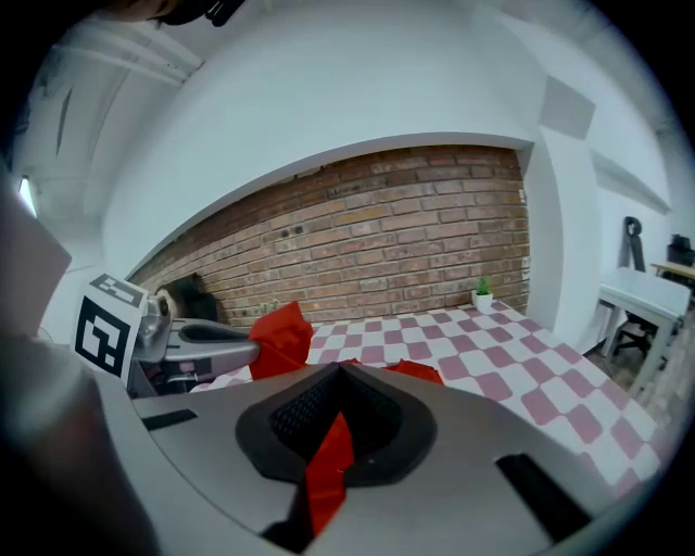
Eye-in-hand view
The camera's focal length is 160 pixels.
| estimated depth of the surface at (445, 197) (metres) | 0.546 |
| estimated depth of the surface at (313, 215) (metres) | 0.662 |
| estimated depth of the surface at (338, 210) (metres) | 0.638 |
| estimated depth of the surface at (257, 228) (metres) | 0.722 |
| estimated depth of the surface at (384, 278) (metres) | 0.670 |
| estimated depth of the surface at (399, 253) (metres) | 0.636 |
